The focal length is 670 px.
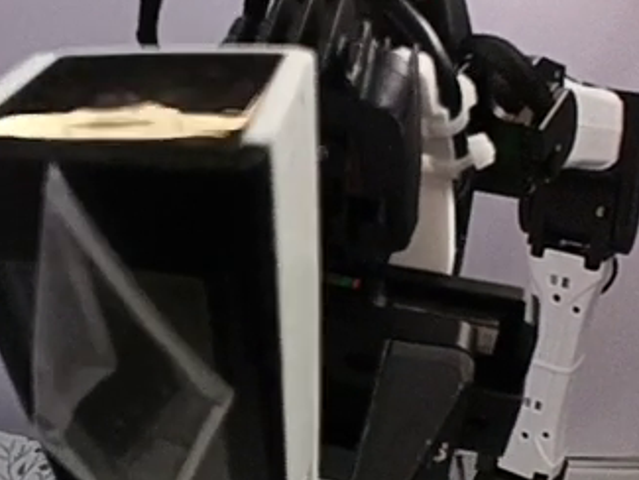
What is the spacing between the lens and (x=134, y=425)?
0.195 feet

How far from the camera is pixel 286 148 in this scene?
0.049 m

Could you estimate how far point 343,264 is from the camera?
6.43 inches

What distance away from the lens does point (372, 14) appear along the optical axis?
116 millimetres

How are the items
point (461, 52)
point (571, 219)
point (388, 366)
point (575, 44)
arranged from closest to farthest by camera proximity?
point (388, 366) < point (461, 52) < point (571, 219) < point (575, 44)

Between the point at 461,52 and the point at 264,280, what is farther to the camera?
the point at 461,52

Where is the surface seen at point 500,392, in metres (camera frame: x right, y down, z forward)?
(0.047, 0.038, 0.166)

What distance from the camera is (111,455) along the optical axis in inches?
2.49

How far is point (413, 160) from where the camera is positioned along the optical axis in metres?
0.124

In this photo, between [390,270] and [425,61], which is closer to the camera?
[425,61]

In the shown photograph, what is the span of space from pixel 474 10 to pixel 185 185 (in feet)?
2.290

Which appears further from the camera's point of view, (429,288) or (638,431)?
(638,431)

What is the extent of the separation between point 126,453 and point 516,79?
0.225 meters

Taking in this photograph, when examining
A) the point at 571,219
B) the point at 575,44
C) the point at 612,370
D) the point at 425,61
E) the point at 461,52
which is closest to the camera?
the point at 425,61

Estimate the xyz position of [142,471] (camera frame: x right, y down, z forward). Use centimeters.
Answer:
(-1.8, 2.4, 6.4)

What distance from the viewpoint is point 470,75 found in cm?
24.0

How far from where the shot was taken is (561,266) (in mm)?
496

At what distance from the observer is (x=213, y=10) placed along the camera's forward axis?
70.0cm

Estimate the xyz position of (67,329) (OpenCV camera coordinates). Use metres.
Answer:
(-0.021, 0.008, 0.054)

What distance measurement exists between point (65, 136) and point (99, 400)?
0.026 meters

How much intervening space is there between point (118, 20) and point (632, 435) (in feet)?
2.644

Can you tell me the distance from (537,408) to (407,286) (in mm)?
409
